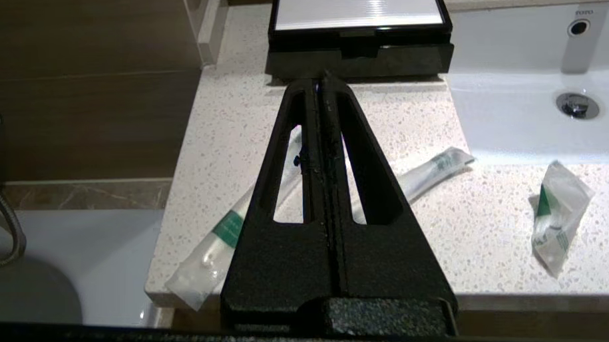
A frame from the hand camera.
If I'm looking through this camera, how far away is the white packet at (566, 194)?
0.370 m.
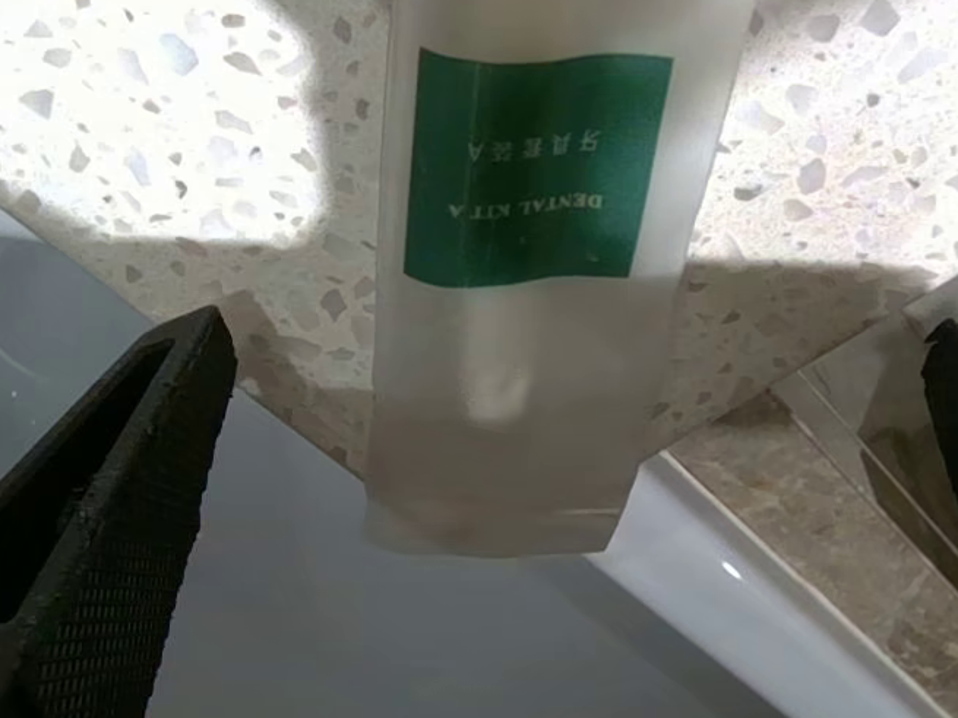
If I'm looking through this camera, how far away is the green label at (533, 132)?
0.109 m.
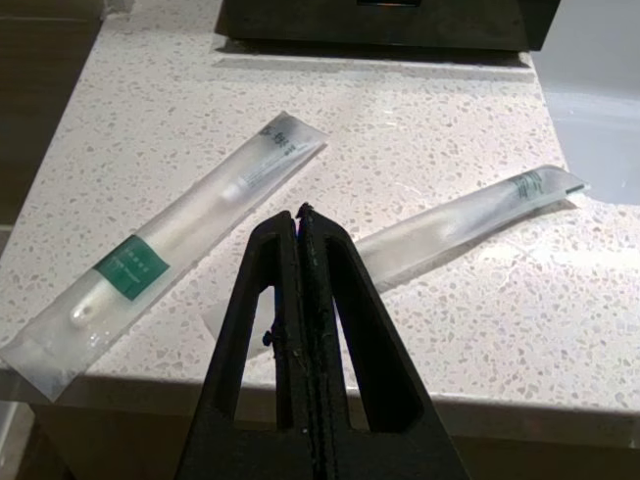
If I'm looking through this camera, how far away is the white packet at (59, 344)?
0.302 m.
